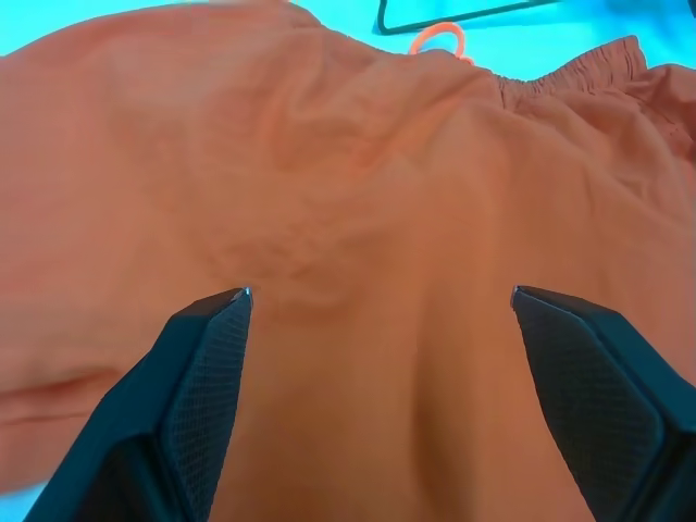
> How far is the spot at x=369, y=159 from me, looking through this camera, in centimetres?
That's 19.0 centimetres.
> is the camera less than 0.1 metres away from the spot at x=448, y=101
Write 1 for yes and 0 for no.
0
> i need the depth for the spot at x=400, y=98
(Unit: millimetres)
It's 203 millimetres away.
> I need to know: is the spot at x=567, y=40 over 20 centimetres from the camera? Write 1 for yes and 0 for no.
1
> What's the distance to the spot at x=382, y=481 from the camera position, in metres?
Around 0.127 metres.
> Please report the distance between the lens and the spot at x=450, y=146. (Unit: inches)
7.5 inches.
